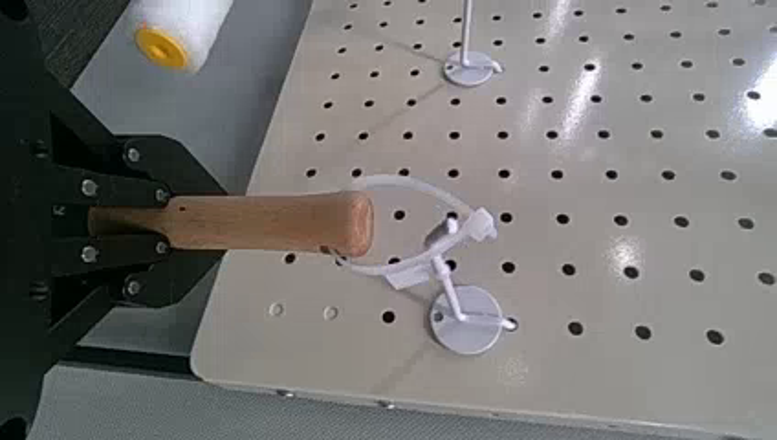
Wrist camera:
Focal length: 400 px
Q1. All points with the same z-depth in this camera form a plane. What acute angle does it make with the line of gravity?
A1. Around 59 degrees

